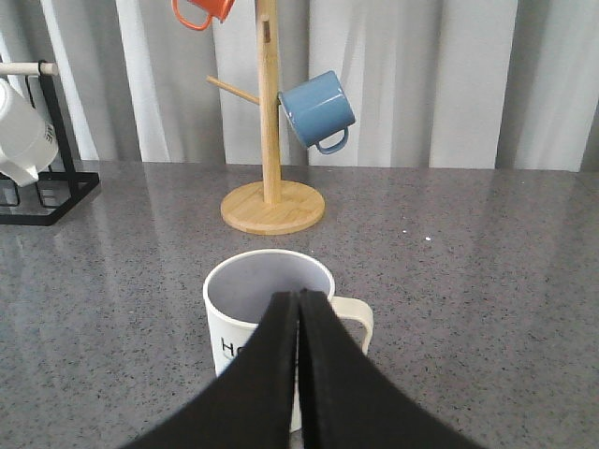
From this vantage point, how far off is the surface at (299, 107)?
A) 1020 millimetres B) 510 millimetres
B) 510 millimetres
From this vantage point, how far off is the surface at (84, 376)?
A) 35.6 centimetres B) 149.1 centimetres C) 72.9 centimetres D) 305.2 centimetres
A) 35.6 centimetres
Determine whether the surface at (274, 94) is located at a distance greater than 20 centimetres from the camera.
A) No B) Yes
B) Yes
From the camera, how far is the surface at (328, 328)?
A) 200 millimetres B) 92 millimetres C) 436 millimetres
B) 92 millimetres
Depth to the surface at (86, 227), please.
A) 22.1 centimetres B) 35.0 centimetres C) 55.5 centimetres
C) 55.5 centimetres
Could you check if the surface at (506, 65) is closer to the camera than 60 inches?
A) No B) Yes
B) Yes
